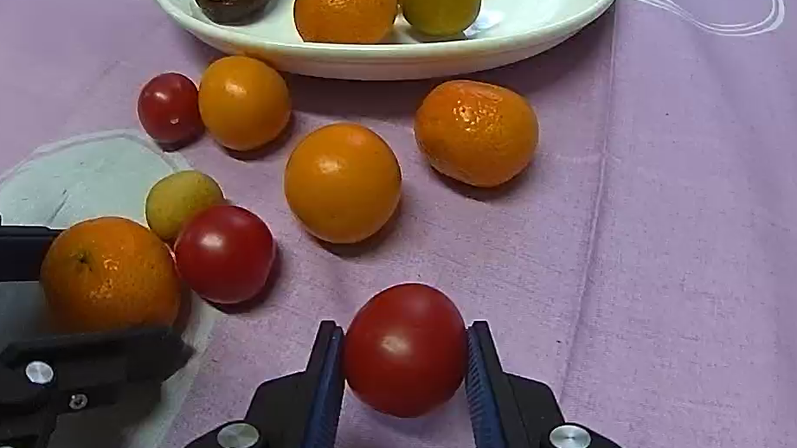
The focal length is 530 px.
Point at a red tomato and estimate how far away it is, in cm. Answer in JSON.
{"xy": [404, 349], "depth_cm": 10.8}
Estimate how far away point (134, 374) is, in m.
0.130
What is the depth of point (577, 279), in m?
0.164
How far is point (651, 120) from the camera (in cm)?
20.8
